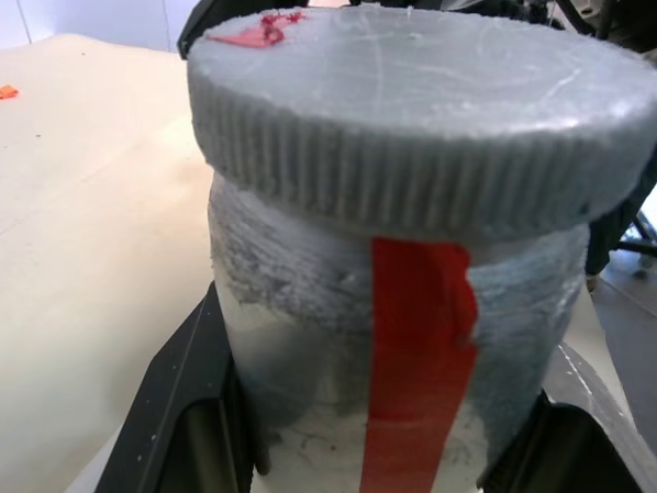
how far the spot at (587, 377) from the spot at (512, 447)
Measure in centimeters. It comes to 1.5 centimeters.
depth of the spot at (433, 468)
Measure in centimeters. I'd estimate 6.0 centimeters.
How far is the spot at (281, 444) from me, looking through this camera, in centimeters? The depth is 6.3 centimeters.
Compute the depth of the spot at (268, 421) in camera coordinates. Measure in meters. Depth: 0.062 meters.
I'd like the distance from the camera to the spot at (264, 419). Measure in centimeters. That's 6.2 centimeters.
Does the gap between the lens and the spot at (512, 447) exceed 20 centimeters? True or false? False.
